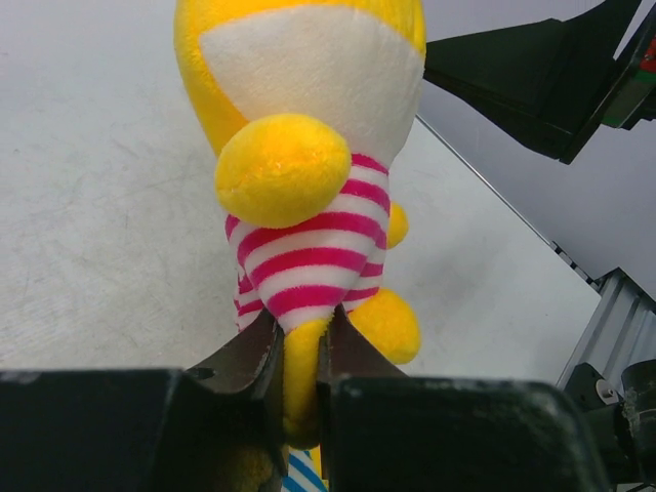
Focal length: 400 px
In terms of distance to the camera, between the surface at [606, 106] and the surface at [29, 62] the larger belongs to the surface at [29, 62].
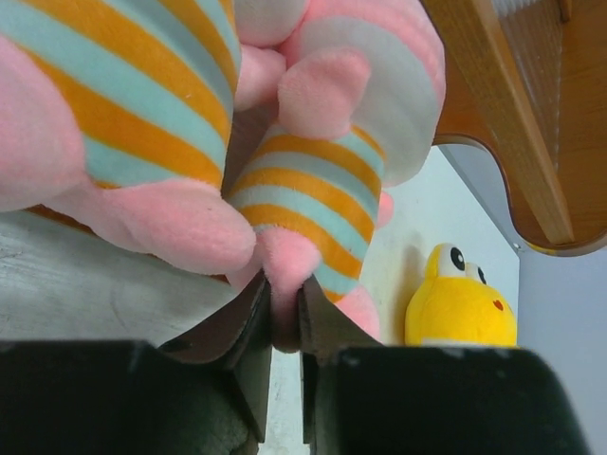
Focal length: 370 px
In terms of distance to the camera, between the surface at [152, 241] and the surface at [395, 172] the larger belongs to the surface at [395, 172].
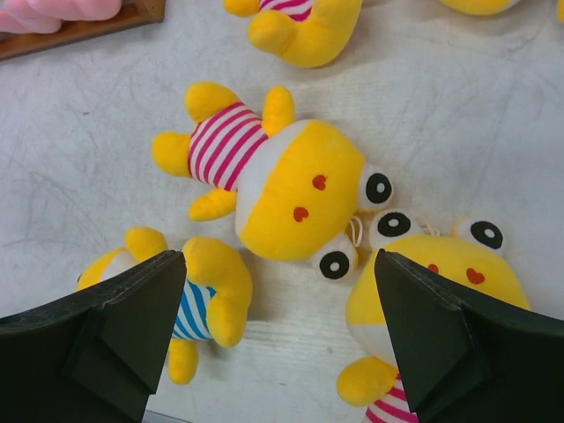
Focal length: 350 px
In terms of distance to the camera, between the surface at [473, 327] and the surface at [397, 111] the larger belongs to the surface at [397, 111].
